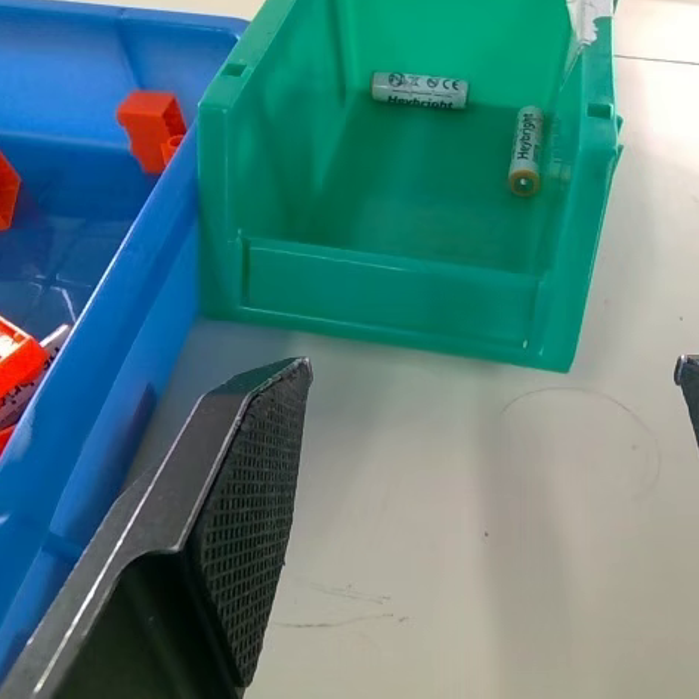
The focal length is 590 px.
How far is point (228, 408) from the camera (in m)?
0.07
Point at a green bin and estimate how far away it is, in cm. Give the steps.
Location: (389, 293)
Edges: (200, 181), (612, 181)
Size in pixels = 612 − 200 = 412 px
Physical size ≈ 12.8 cm
Depth = focal length × physical size ÷ size in pixels = 590 × 12.8 ÷ 412 = 18.3 cm
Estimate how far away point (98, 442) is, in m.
0.15
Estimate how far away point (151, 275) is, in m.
0.17
